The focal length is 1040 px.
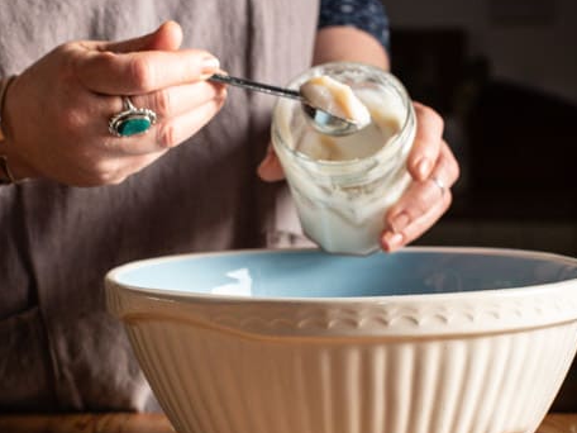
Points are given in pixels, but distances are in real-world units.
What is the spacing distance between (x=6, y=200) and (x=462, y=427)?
412 mm

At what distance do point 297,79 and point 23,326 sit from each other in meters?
0.29

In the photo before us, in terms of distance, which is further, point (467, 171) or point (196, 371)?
point (467, 171)

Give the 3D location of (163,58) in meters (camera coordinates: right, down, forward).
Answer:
(-0.07, -0.09, 0.57)

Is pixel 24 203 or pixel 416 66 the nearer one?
pixel 24 203

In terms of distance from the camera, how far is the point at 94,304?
31.7 inches

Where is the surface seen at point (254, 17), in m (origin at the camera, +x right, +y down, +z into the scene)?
(-0.03, -0.16, 0.83)

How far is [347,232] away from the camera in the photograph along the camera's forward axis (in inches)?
28.6

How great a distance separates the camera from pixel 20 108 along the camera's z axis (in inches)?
24.8

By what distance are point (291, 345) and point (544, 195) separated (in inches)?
89.3

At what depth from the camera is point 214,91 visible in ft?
2.11

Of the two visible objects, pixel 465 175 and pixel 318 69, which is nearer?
pixel 318 69

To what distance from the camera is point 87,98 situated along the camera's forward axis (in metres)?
0.58

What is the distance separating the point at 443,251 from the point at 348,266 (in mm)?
68

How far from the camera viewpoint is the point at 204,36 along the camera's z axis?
32.6 inches

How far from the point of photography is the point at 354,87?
74 centimetres

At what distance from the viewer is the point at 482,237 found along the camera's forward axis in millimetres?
2170

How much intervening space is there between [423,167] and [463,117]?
7.04 ft

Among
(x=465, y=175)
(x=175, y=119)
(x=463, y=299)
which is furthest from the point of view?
(x=465, y=175)

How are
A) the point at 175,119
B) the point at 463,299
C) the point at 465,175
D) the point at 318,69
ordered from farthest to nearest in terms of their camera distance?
1. the point at 465,175
2. the point at 318,69
3. the point at 175,119
4. the point at 463,299

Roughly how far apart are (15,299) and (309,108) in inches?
11.0

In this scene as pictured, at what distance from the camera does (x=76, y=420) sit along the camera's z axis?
0.78 meters

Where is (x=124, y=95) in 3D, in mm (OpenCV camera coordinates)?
(-93, -69, 584)
